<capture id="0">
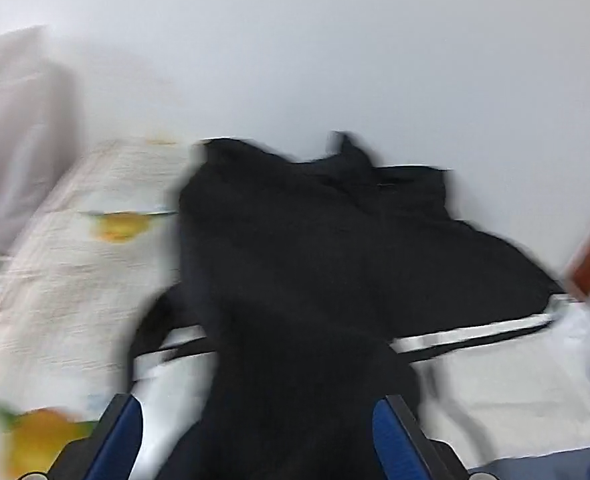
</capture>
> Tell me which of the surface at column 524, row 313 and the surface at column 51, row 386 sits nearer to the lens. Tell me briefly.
Pretty sure it's the surface at column 51, row 386.
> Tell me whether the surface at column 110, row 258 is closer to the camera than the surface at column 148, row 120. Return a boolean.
true
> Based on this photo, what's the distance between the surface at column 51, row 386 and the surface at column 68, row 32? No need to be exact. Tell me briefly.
About 47 cm, straight-line.
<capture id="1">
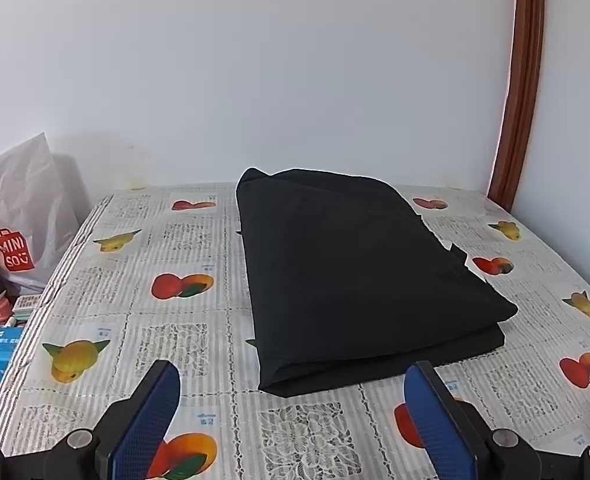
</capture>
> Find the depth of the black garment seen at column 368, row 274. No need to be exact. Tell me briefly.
Estimated at 37 cm.
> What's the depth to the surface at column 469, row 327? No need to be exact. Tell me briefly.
Close to 32 cm.
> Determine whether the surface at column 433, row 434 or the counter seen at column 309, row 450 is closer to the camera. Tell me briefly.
The surface at column 433, row 434 is nearer.
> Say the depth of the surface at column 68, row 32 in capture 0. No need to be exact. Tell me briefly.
I'd estimate 45 cm.
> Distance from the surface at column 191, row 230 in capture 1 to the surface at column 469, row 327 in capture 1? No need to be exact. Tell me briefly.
42 cm or so.
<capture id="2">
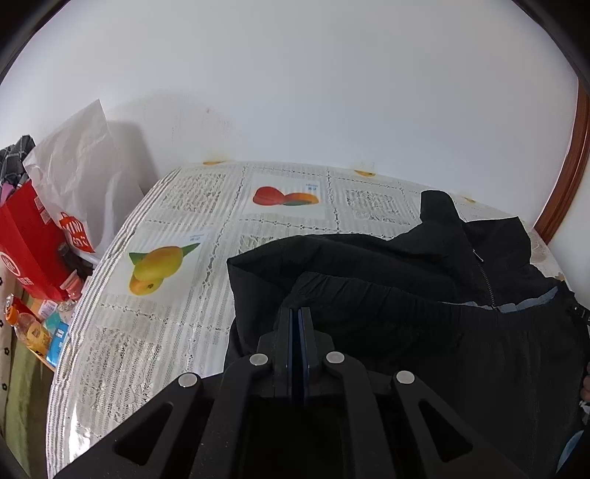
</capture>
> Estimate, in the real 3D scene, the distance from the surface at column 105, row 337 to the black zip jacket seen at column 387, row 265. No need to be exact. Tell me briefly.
I'd say 24 cm.
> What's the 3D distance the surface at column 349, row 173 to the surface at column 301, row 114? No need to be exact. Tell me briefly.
~12 cm
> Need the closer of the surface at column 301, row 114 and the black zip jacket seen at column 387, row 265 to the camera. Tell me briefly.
That would be the black zip jacket seen at column 387, row 265.
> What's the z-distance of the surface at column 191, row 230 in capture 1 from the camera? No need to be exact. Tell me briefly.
About 55 cm.
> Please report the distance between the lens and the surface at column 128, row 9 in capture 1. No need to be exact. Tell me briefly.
I'd say 52 cm.
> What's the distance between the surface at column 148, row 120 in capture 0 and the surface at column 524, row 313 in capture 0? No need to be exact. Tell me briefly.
I'd say 59 cm.
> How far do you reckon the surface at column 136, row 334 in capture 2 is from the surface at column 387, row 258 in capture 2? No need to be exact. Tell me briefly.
Estimated: 21 cm.
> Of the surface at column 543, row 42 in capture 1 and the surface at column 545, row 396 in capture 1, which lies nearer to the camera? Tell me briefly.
The surface at column 545, row 396 in capture 1 is in front.
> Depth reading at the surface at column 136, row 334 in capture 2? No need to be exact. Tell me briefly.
It's about 14 cm away.
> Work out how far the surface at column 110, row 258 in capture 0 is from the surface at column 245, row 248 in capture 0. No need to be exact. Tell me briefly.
They're about 13 cm apart.
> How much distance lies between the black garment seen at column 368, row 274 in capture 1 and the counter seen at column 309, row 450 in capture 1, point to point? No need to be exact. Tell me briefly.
About 19 cm apart.
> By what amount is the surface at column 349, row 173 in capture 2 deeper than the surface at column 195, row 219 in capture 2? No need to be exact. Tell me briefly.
It's 9 cm farther away.
